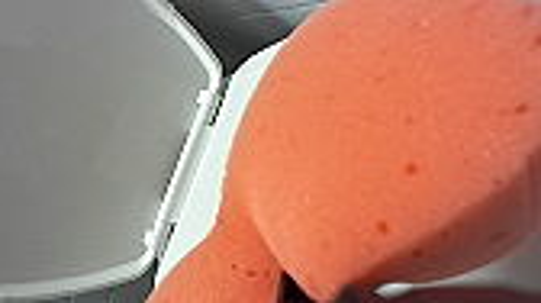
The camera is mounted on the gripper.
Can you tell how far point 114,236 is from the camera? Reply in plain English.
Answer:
Maybe 34.5 centimeters.
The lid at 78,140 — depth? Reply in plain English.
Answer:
Around 31.1 centimeters.
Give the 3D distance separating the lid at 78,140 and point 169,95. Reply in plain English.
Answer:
Estimated: 11.2 centimeters.
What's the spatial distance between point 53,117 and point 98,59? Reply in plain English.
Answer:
I get 7.8 centimeters.
